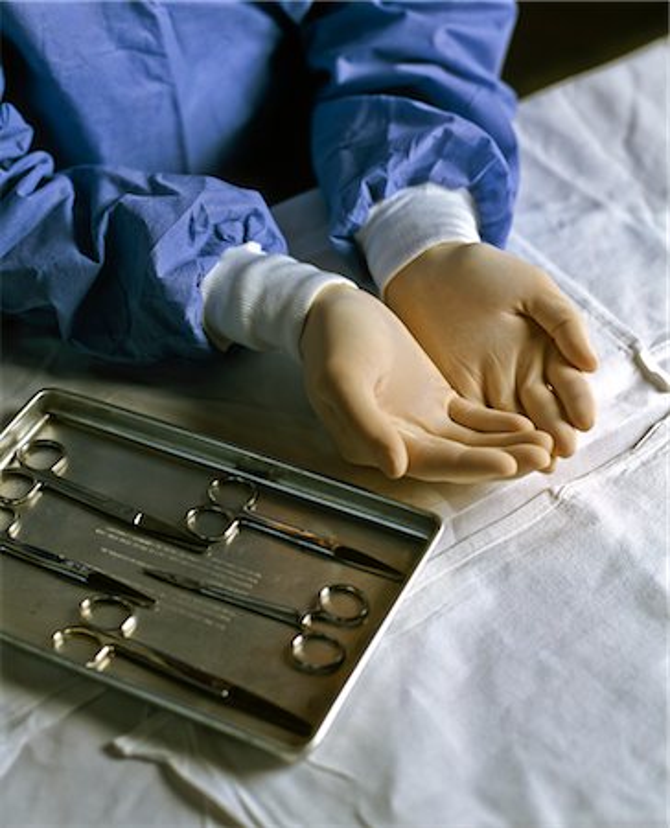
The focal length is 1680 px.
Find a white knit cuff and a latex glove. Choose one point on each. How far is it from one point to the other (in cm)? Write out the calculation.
White knit cuff: pixel (260, 299), depth ≈ 106.0 cm
Latex glove: pixel (404, 400), depth ≈ 100.7 cm
Gap in the image plane ≈ 11.0 cm
Depth gap = 106.0 - 100.7 = 5.3 cm
Total distance = sqrt(gap in the image plane^2 + depth gap^2) = sqrt(11.0^2 + 5.3^2) = 12.2 cm
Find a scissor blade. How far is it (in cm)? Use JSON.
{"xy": [267, 711], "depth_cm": 89.1}
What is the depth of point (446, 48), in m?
1.19
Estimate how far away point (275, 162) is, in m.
1.31
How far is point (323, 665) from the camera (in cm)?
91.0
